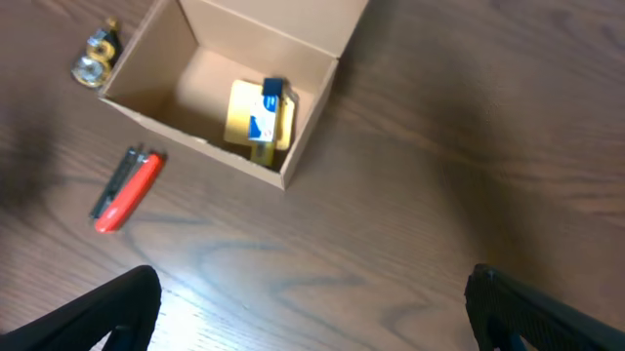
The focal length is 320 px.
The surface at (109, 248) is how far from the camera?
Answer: The surface at (109, 248) lies at roughly 36.6 cm from the camera.
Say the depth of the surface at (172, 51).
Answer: The depth of the surface at (172, 51) is 37.1 cm.
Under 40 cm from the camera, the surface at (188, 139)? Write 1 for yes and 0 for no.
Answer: 1
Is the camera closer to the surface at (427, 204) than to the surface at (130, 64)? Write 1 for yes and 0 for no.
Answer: 0
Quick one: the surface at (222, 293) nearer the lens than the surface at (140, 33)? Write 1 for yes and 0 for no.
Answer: 0
